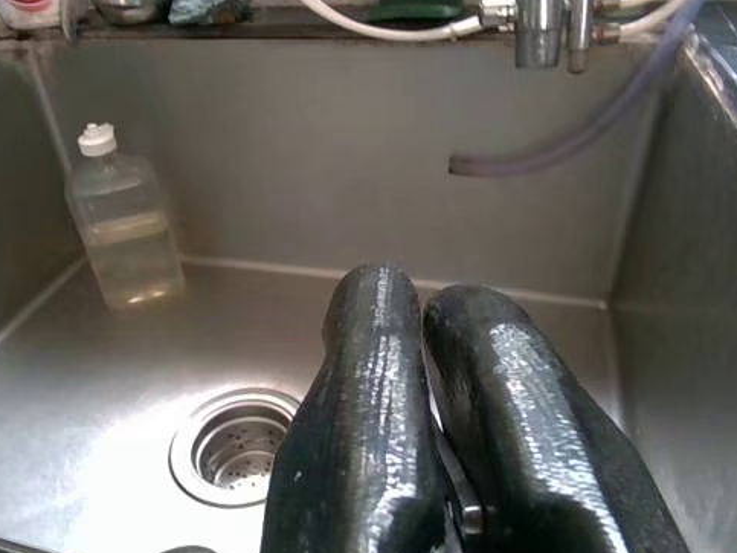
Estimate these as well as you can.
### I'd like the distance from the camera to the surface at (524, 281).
551 mm

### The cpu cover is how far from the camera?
No cpu cover in view

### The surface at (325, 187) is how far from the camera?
549 mm

